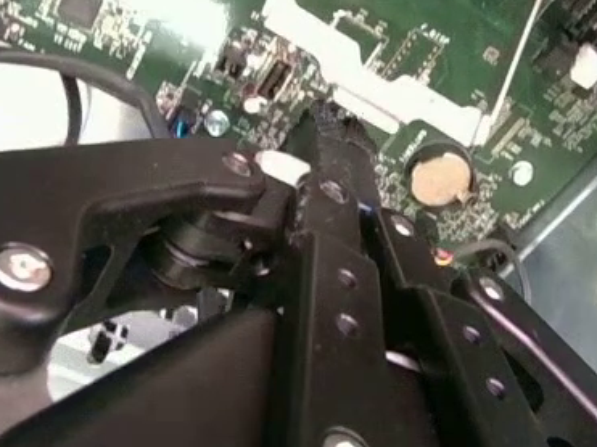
Find the distance between the spot at pixel x=428, y=58 and the camera.
a) 18.9 centimetres b) 29.4 centimetres c) 7.8 centimetres d) 12.1 centimetres
a)
What's the camera depth reading for the spot at pixel x=296, y=176?
a) 4.5 centimetres b) 13.7 centimetres c) 7.8 centimetres
b)
Kindly provide the distance between the spot at pixel x=428, y=58 and the spot at pixel x=584, y=159.
a) 3.1 centimetres b) 6.5 centimetres c) 1.5 centimetres d) 13.6 centimetres
b)
Tell me the distance from the viewpoint to the spot at pixel x=81, y=28.
a) 8.4 centimetres b) 18.3 centimetres
b)
does the spot at pixel x=240, y=137 sit closer to the lens than the spot at pixel x=24, y=172 does
a) Yes b) No
b)
How long would a straight line from the spot at pixel x=81, y=28 to the spot at pixel x=205, y=356 be?
a) 3.3 centimetres b) 14.1 centimetres c) 6.8 centimetres d) 1.6 centimetres
b)
Which object, the spot at pixel x=205, y=356 or the spot at pixel x=584, y=159, has more distance to the camera?
a) the spot at pixel x=584, y=159 b) the spot at pixel x=205, y=356
a)
